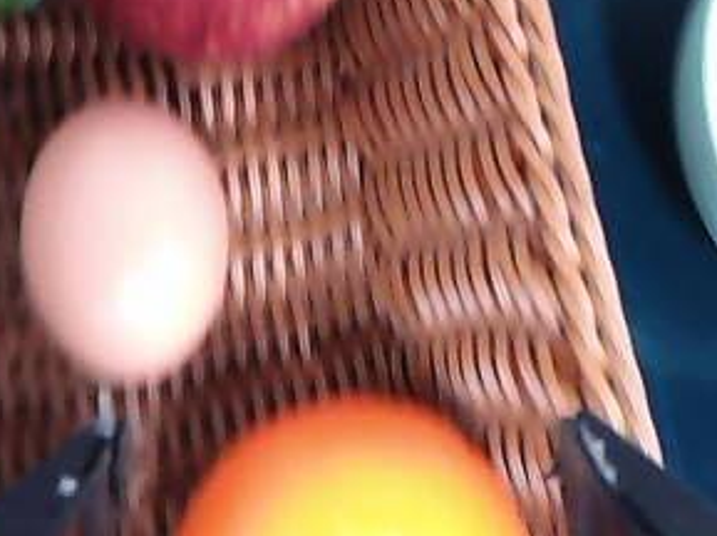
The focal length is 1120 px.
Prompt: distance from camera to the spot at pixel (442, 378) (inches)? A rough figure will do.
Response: approximately 11 in

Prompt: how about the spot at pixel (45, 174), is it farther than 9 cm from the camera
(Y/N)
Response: Y

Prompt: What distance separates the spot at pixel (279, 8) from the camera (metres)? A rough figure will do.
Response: approximately 0.23 m

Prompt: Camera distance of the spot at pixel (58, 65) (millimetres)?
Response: approximately 269 mm

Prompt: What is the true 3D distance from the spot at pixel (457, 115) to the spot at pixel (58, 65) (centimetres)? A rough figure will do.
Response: approximately 10 cm

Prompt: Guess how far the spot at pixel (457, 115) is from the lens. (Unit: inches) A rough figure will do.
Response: approximately 10 in

